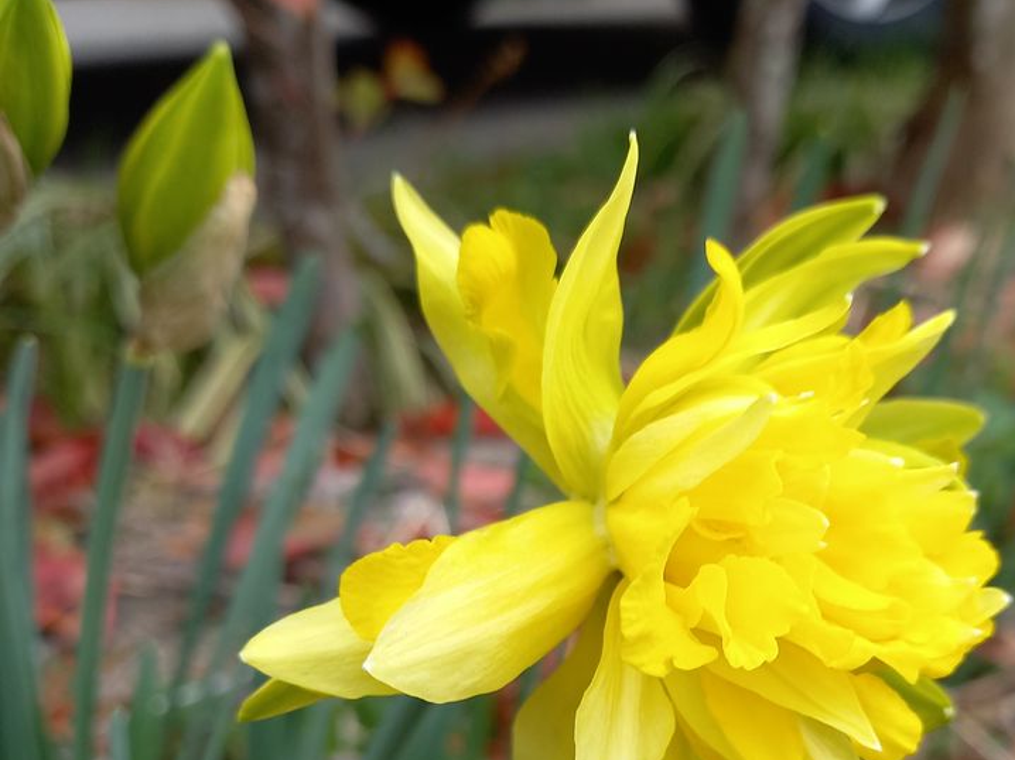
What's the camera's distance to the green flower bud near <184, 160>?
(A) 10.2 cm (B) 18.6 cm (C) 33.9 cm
B

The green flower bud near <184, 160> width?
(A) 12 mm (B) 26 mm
A

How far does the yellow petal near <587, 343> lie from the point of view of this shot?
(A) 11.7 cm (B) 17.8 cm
B

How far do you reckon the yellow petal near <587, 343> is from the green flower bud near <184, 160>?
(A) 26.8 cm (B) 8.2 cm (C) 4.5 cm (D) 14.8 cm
C

